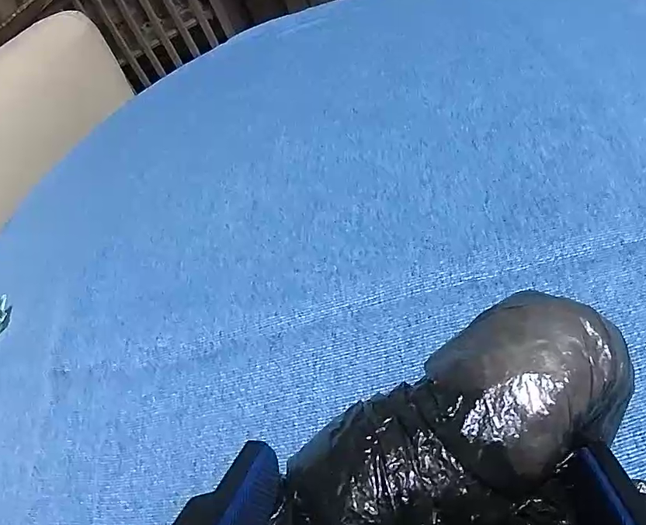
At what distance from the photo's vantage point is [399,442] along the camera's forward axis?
0.10 meters

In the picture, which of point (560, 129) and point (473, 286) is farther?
point (560, 129)

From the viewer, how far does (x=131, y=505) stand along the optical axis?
17.8 cm

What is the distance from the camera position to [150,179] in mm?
360

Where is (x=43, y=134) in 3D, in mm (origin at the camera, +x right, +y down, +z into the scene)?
(-407, -190, 584)

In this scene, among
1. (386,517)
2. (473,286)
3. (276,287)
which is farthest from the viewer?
(276,287)

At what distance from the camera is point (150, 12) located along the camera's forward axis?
1652 millimetres

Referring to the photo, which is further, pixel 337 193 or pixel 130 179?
pixel 130 179

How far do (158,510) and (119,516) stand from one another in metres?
0.03

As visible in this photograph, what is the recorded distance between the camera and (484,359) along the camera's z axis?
106mm

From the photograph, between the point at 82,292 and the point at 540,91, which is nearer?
the point at 540,91

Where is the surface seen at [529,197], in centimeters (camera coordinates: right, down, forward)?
(9.2, -3.1, 20.0)

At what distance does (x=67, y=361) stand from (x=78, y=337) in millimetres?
17

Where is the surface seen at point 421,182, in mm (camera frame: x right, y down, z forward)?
(48, -40, 233)

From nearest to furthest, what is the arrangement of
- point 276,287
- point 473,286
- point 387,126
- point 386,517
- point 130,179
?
point 386,517
point 473,286
point 276,287
point 387,126
point 130,179

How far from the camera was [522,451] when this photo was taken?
91 millimetres

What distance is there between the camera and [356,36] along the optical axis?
399mm

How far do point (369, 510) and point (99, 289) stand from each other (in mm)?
255

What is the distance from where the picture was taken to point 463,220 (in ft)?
0.68

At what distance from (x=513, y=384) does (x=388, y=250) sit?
0.12m

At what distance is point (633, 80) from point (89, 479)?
0.37m

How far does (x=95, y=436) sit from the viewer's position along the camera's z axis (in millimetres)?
212

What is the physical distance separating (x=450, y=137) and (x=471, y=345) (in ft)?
0.55
